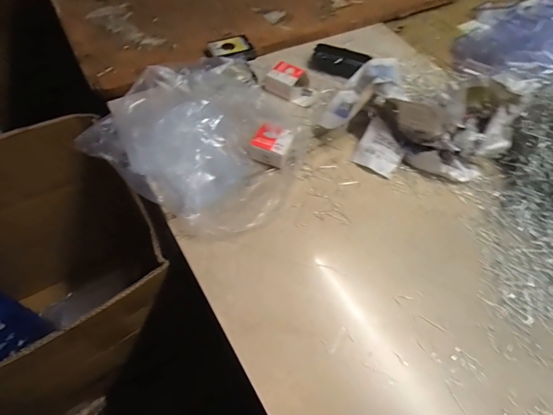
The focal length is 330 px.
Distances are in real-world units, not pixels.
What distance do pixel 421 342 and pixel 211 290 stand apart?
9.69 inches

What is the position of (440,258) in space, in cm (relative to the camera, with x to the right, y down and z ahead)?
(21.4, 6.6, 43.6)

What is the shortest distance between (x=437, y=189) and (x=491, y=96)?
0.458ft

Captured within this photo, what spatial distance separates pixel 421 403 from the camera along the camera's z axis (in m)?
0.341

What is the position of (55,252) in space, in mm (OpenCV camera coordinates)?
(-493, 100, 746)

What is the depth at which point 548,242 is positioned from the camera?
0.440 meters

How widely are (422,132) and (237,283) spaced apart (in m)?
0.339

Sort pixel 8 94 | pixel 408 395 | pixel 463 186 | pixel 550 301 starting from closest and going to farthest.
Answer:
pixel 408 395 < pixel 550 301 < pixel 463 186 < pixel 8 94

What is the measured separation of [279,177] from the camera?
48.3cm

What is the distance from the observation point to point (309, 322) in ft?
1.236

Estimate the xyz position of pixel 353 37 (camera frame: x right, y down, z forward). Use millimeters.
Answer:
(160, -354, 698)

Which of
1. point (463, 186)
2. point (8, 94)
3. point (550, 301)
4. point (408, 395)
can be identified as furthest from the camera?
point (8, 94)

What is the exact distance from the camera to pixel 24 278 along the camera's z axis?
740 mm

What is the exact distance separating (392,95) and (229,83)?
26.3 centimetres

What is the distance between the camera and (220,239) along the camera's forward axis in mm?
421

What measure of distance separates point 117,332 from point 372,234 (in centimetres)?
39.3

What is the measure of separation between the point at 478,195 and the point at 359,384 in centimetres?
32.6

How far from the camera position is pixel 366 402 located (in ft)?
1.118

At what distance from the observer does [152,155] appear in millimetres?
452

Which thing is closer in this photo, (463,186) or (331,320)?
(331,320)

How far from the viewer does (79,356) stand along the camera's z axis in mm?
481

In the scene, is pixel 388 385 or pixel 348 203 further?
pixel 348 203

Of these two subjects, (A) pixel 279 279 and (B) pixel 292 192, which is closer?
(A) pixel 279 279
